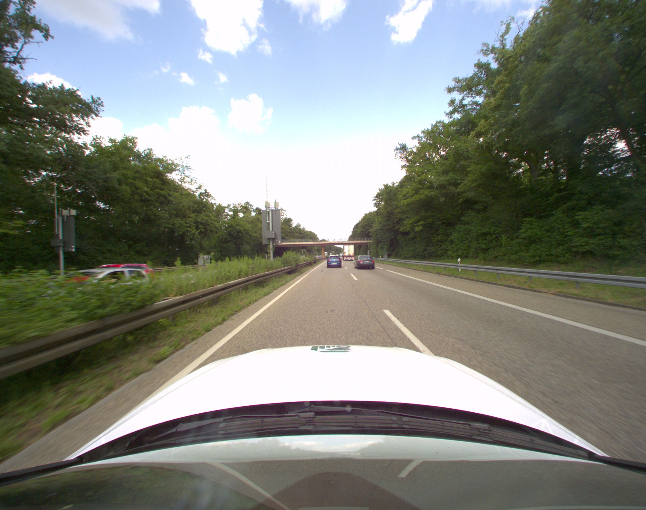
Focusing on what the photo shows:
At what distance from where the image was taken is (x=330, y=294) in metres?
9.36

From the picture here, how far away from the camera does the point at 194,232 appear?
2872 cm

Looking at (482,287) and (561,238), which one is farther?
(561,238)

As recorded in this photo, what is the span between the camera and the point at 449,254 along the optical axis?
2419 centimetres

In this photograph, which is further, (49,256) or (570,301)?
(49,256)

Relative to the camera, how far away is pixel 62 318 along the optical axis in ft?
9.58

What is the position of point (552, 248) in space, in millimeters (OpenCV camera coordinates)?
(12409, -253, 13334)

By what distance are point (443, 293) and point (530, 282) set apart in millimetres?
4434

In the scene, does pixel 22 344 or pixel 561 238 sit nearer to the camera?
pixel 22 344

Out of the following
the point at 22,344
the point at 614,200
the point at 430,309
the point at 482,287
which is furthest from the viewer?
the point at 614,200

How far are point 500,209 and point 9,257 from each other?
106 ft

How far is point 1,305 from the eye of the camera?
2.49 meters

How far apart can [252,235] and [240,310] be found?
4673 cm

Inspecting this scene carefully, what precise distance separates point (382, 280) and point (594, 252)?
978 cm

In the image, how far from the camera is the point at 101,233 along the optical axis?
853 inches

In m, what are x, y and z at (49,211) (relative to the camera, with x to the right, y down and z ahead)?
(-20.30, -3.05, 17.63)

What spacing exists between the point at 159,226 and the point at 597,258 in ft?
115

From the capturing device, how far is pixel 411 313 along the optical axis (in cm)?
612

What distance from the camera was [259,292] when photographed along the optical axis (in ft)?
29.9

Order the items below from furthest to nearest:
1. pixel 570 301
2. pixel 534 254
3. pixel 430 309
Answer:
1. pixel 534 254
2. pixel 570 301
3. pixel 430 309

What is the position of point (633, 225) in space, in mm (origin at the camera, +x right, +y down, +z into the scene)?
(12400, -1102, 9799)

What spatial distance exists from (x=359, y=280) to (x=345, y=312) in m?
7.97

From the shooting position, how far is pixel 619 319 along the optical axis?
17.9ft
